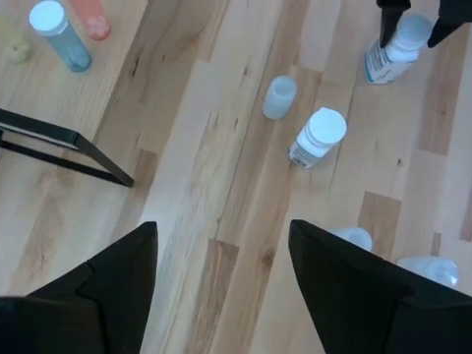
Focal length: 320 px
With x increasing to the right across the image, is the x-coordinate of the small white-capped bottle @ column 388, row 62 greater than that of the cap @ column 47, row 15? yes
With pixel columns counted from the left edge, is the white-capped medicine bottle @ column 323, row 133's column minus the centre column negative or positive? positive
From the middle of the image, which direction, right or left, should a sideways sweep go so that it meets the cap @ column 47, row 15 on its way to the border? left
Would nudging the camera leftward bring the white-capped medicine bottle @ column 323, row 133 closer to the middle of the view? no
Pulled directly away from the camera, would the small white-capped bottle @ column 388, row 62 lead the way ahead of the cap @ column 47, row 15? yes
Is there more horizontal room between the small white-capped bottle @ column 388, row 62 and the right edge of the photo than between it and the left edge? no
